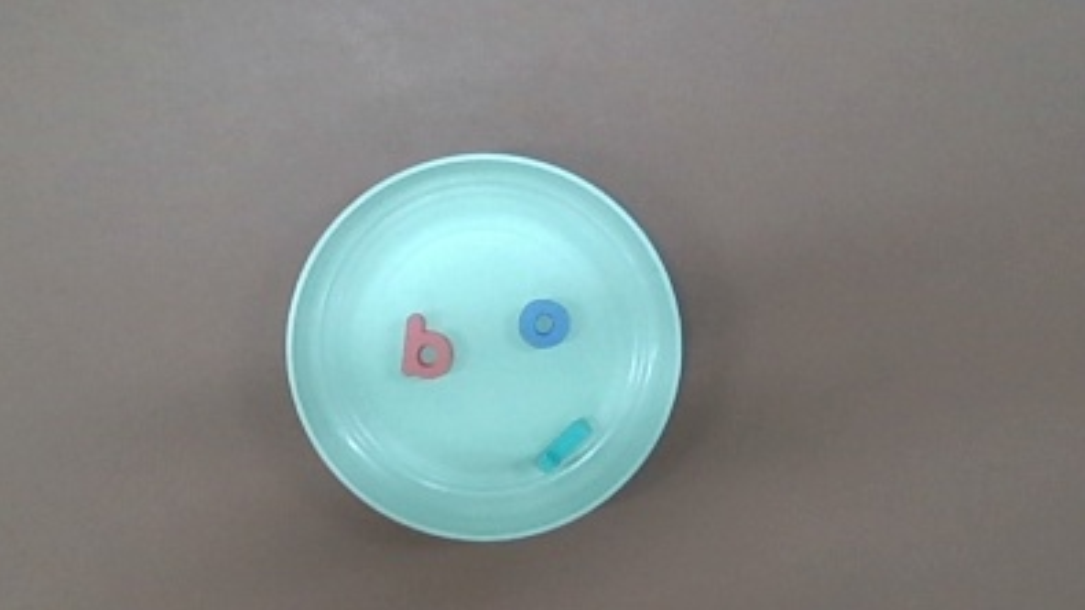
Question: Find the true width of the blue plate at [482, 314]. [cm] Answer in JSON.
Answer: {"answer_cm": 19.7}

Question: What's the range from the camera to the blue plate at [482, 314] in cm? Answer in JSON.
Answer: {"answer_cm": 54.9}

